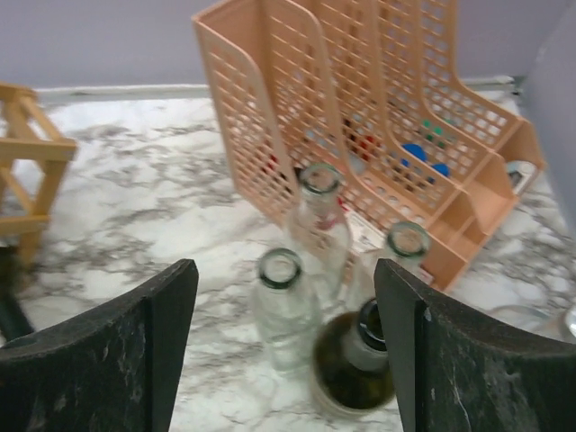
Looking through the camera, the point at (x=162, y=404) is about 4 in away.
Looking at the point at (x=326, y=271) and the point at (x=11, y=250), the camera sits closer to the point at (x=326, y=271).
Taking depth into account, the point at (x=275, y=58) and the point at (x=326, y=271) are 10 in apart.
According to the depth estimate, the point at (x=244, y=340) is 19 in from the camera.
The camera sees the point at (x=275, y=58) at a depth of 17 in.
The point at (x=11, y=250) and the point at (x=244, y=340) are 11 in apart.
